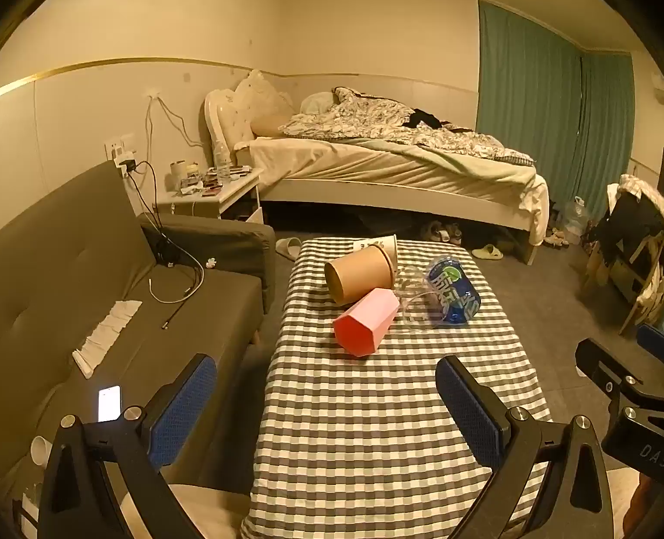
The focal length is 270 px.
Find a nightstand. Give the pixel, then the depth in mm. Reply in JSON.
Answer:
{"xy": [237, 189], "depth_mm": 1111}

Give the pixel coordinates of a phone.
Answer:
(109,403)

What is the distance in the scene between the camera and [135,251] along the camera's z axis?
0.779 meters

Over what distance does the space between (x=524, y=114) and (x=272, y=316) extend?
3.351 m

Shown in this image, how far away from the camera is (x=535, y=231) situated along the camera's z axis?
1311 millimetres

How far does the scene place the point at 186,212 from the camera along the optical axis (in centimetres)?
100.7

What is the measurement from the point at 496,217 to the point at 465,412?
5.370 ft

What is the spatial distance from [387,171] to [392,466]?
138.5 cm

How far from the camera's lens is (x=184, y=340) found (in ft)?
1.987

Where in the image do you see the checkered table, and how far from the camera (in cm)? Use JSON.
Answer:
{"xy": [379, 418], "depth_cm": 27.7}

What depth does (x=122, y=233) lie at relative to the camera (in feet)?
2.365

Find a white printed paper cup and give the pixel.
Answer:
(381, 245)

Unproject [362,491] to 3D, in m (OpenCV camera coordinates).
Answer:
(0.033, 0.228, 0.203)

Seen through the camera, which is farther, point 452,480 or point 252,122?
point 252,122

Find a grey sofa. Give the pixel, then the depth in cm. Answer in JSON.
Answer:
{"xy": [97, 288], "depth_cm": 60.7}

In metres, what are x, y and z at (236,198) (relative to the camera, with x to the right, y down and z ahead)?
(-0.444, -0.335, 1.161)

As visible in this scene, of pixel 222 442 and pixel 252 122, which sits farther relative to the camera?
pixel 252 122

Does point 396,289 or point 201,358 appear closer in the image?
point 201,358

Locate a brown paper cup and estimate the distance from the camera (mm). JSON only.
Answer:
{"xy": [359, 276], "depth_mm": 400}

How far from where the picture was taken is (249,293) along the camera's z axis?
0.798 metres

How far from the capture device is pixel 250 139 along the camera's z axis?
1576 millimetres

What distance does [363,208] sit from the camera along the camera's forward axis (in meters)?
1.823

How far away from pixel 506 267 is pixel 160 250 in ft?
6.166
